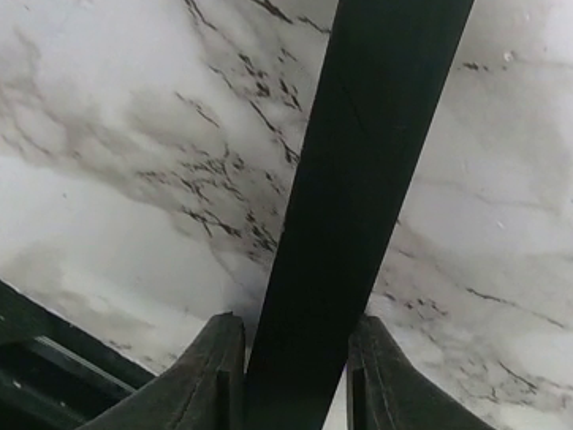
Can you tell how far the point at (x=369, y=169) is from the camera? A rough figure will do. Its depth is about 12 centimeters.
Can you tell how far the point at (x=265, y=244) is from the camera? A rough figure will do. Its depth is about 14 centimeters.
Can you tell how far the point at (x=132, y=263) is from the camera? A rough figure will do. Its depth is about 15 centimeters.
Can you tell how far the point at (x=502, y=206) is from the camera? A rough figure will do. Its depth is about 13 centimeters.
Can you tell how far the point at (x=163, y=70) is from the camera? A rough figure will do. Its depth is about 13 centimeters.
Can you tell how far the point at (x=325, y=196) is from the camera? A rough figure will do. Its depth is about 12 centimeters.
